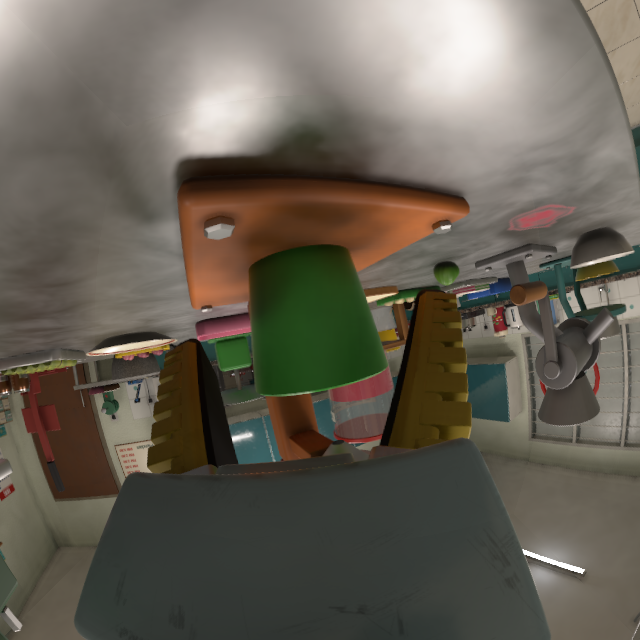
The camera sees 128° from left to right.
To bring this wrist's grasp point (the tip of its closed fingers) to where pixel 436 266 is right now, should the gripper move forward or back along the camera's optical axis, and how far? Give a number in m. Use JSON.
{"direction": "forward", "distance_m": 0.183}

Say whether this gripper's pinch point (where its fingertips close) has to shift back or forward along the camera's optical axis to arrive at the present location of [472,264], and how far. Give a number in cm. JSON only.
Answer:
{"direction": "forward", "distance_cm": 25.2}

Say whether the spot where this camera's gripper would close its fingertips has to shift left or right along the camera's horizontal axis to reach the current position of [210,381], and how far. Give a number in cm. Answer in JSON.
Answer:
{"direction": "left", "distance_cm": 4.3}

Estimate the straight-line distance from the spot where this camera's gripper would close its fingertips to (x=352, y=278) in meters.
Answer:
0.04

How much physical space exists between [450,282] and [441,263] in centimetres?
2.5

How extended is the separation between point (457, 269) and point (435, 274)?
0.03 m

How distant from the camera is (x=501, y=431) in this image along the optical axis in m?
2.66

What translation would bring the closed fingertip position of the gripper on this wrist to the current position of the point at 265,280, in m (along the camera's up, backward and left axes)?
(0.030, -0.004, 0.022)

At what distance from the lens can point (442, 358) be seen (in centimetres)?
8.1

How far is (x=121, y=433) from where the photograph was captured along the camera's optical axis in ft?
7.11

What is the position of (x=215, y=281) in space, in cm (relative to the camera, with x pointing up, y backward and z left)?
(2.4, -17.1, 6.6)

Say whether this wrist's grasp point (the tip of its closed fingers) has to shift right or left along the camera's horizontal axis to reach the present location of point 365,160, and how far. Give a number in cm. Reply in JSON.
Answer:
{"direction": "right", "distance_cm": 2.2}

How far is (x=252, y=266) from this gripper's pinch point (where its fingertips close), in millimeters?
52

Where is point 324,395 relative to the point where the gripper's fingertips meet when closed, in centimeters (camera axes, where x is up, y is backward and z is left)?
(-78.1, -279.2, -5.3)

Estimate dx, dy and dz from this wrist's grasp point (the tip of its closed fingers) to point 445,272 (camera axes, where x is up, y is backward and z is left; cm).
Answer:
(6.6, -17.3, -15.4)

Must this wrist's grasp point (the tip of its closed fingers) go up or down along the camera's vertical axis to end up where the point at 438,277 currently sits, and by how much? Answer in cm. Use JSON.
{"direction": "up", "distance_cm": 6.1}

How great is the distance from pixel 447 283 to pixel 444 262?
2.6 cm

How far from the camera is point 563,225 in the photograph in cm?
21.2

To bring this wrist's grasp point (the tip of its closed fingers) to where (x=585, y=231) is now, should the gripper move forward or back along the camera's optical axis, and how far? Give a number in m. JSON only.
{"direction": "forward", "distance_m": 0.107}

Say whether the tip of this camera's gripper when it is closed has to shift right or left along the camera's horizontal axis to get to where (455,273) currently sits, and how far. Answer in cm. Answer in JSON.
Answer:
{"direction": "right", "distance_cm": 16.8}
